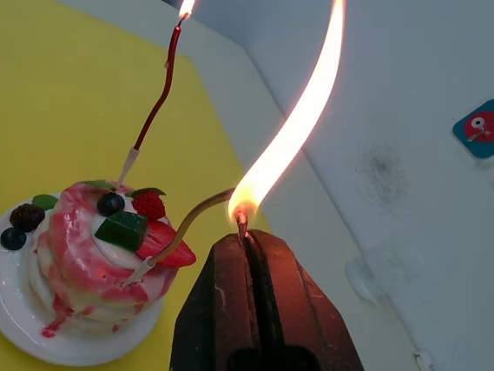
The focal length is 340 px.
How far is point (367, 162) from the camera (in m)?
0.62
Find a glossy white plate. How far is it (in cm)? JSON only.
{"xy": [9, 308], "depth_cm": 18.9}
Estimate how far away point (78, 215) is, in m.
0.18
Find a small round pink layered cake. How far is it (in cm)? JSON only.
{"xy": [78, 274], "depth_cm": 17.3}
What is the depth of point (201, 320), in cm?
6.4
